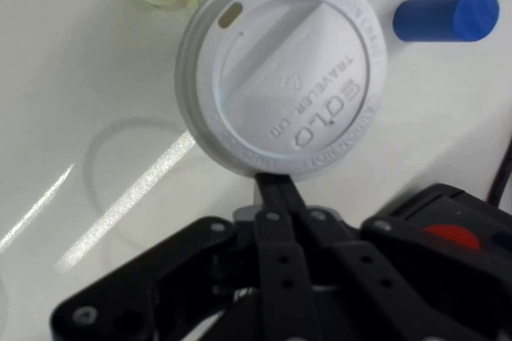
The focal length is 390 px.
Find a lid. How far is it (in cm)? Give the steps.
Position in the image: (295, 70)
Endpoints: (175, 69), (386, 69)
Apparent span = 386 - 175 = 211 px
Actual span ≈ 8.2 cm
Depth = focal length × actual span / apparent span = 390 × 8.2 / 211 = 15.2 cm
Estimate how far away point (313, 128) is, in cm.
15.5
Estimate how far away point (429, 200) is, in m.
0.30
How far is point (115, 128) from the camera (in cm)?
27.7
